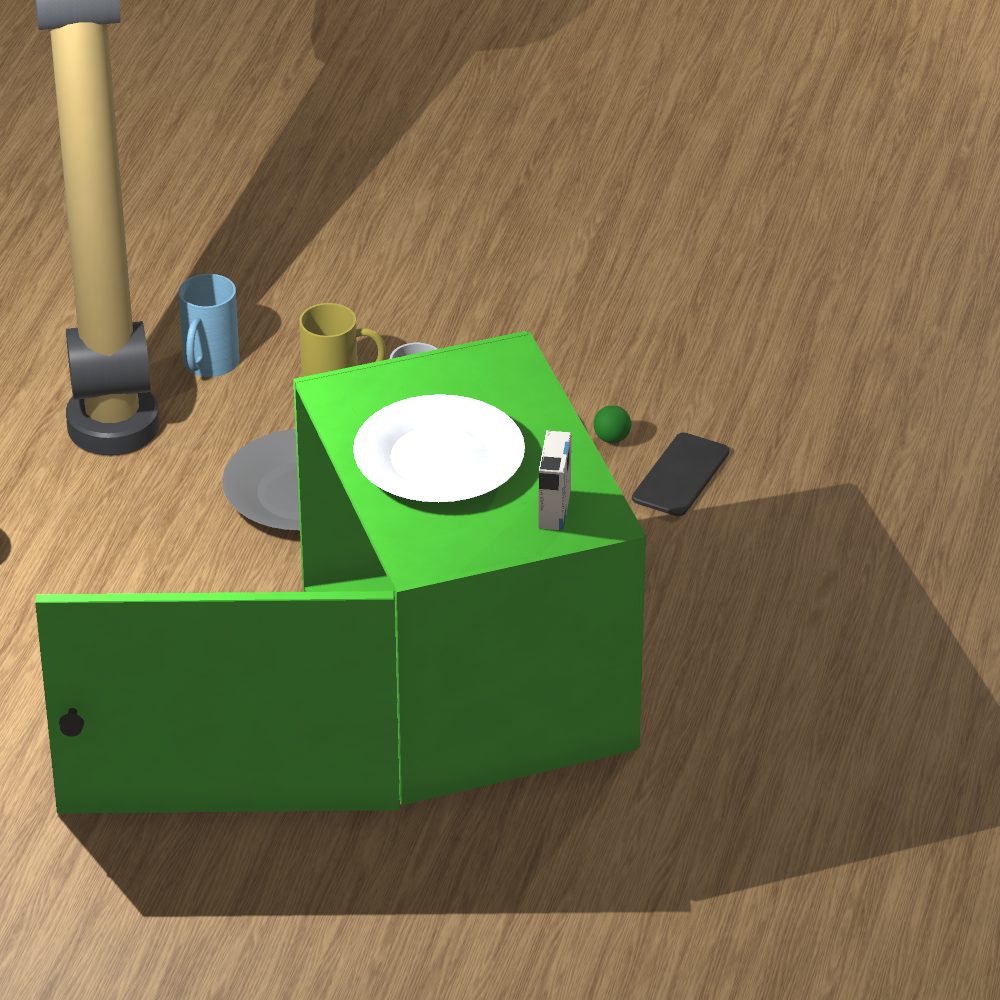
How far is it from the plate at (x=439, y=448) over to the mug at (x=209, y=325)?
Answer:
about 2.2ft
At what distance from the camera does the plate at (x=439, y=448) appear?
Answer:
about 14.3ft
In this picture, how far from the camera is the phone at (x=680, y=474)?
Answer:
about 15.8ft
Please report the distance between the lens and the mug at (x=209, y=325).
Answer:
about 16.2ft
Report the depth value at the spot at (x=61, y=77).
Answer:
about 15.0ft
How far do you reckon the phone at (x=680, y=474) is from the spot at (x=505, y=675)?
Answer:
about 2.0ft
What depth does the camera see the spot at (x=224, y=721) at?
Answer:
about 14.0ft
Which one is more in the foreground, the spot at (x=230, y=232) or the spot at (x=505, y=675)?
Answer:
the spot at (x=505, y=675)
